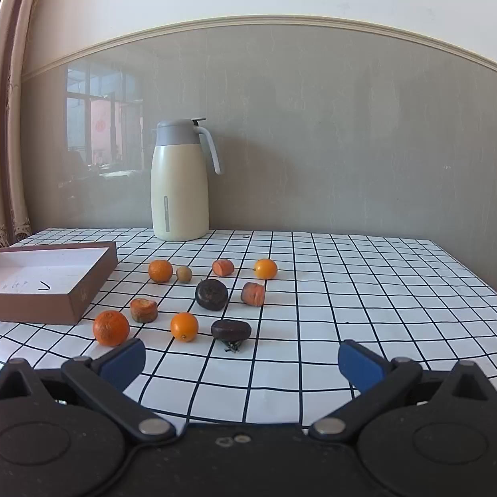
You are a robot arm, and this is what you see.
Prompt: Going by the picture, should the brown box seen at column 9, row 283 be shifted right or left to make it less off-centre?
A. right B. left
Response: A

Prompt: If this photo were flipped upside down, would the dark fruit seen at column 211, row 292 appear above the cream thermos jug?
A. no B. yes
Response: B

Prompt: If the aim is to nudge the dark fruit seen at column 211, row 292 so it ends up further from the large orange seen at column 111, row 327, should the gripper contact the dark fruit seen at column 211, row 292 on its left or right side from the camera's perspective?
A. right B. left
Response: B

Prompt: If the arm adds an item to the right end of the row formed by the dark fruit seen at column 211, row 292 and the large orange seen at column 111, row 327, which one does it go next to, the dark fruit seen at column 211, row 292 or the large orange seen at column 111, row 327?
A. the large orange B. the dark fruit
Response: B

